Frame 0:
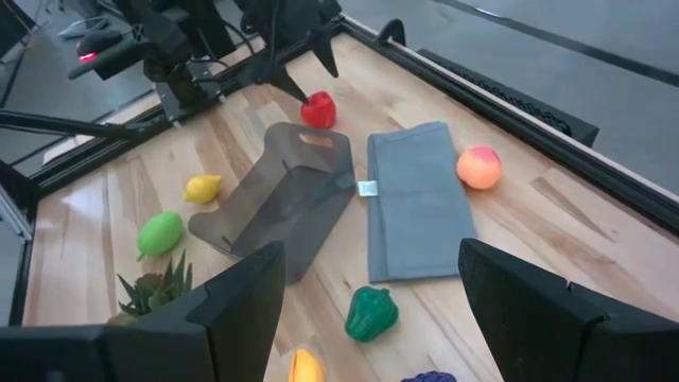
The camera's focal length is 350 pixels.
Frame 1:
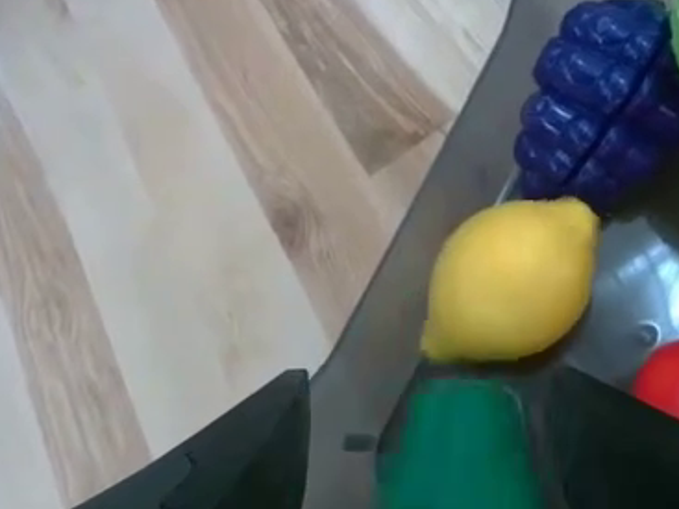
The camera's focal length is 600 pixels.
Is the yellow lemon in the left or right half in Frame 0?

left

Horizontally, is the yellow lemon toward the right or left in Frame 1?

right

